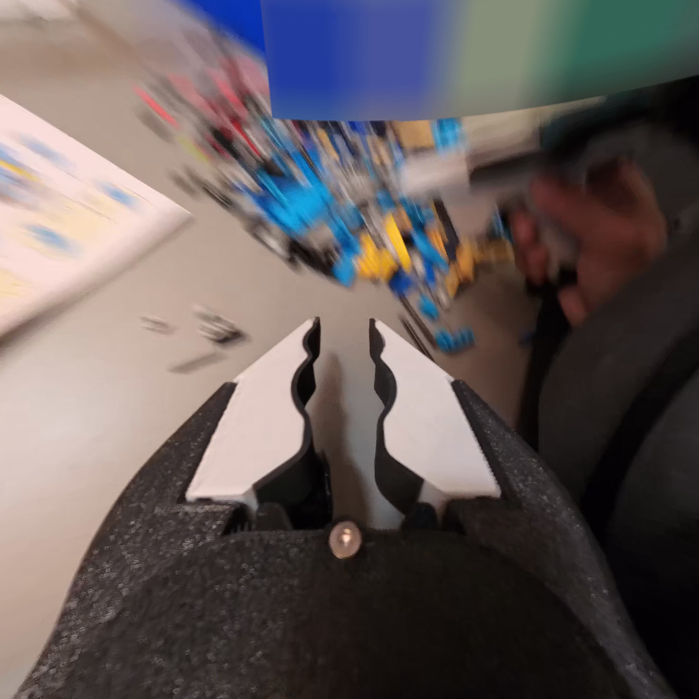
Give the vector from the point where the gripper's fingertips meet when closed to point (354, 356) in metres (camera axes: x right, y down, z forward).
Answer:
(0.003, 0.019, 0.040)

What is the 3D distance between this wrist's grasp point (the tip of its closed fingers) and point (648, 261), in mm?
200

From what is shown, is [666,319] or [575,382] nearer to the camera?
[666,319]

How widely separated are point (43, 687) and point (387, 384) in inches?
3.50

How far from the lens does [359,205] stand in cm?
25.1

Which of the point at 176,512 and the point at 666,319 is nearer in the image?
the point at 176,512

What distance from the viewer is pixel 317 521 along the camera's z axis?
0.474 feet

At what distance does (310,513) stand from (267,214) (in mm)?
195

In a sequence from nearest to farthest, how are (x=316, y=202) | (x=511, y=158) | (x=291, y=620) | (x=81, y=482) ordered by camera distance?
(x=291, y=620) < (x=81, y=482) < (x=511, y=158) < (x=316, y=202)

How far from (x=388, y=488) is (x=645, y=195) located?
0.250 m

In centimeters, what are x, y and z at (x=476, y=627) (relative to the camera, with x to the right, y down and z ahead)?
(1.8, 4.0, 4.2)

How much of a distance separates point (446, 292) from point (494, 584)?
0.736ft

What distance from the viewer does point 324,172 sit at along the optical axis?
0.829 feet

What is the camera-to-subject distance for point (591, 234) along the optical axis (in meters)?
0.195

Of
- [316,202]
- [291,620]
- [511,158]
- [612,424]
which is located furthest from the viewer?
[316,202]

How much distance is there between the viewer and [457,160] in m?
0.195

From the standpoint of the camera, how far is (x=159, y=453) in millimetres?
71

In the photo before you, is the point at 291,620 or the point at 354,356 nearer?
the point at 291,620

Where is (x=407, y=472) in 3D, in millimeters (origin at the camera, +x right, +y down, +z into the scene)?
(13, 28, 68)

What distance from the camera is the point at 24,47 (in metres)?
0.206

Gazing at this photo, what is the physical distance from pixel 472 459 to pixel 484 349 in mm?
185

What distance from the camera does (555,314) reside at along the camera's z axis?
0.860ft

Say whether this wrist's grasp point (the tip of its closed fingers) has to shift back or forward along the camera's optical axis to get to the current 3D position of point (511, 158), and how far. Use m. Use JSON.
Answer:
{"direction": "forward", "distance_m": 0.024}

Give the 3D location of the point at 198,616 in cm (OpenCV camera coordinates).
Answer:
(-2.2, 3.9, 4.3)

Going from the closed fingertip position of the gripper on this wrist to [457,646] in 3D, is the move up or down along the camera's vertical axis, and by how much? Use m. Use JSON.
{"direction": "down", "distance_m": 0.055}

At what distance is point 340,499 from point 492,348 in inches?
6.65

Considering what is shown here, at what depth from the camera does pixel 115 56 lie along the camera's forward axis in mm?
233
